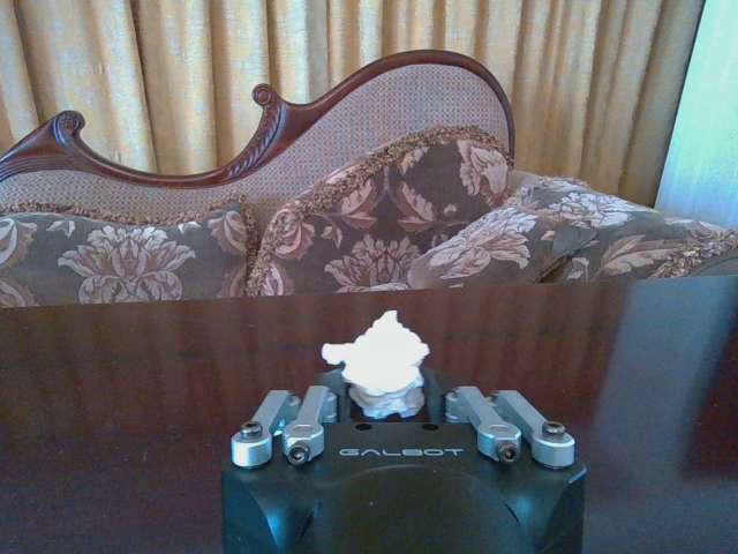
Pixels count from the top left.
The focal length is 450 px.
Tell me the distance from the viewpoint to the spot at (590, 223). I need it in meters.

About 0.962m.

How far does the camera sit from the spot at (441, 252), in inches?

Its depth is about 42.5in.

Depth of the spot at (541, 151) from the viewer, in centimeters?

About 212.7cm from the camera.

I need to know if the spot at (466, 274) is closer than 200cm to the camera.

yes

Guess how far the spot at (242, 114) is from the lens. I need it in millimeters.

Depth: 1840mm.

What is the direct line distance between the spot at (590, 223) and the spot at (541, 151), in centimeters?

Best guess: 131.2cm.

